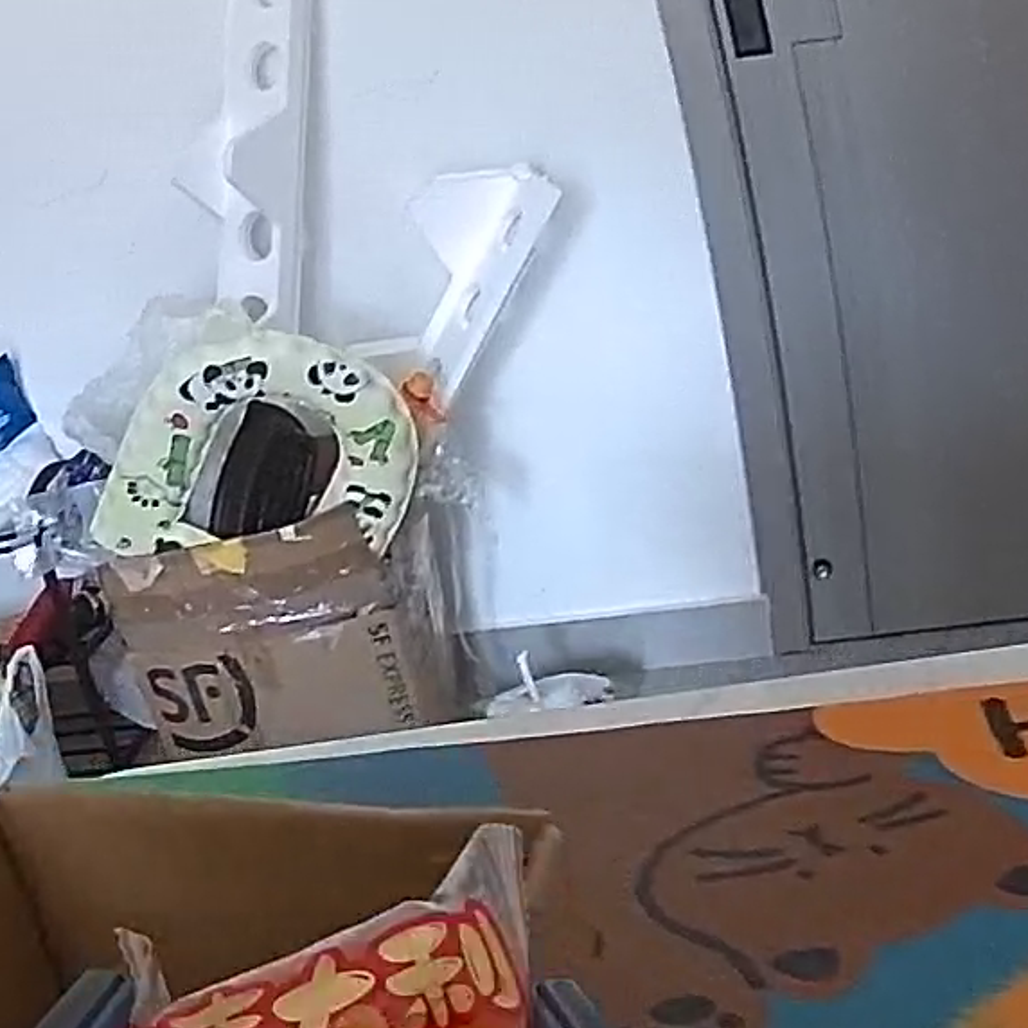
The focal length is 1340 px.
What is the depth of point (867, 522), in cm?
180.9
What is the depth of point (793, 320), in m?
1.701
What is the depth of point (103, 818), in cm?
32.0
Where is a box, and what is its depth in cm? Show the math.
Position in the image: (270, 640)
Edges: (132, 656), (436, 608)
Size in the image = sqrt((436 - 132)**2 + (656 - 608)**2) = 308 px
Real size ~ 41.5 cm
Distance = focal length * real size / size in the image = 1340 * 41.5 / 308 = 180.6 cm
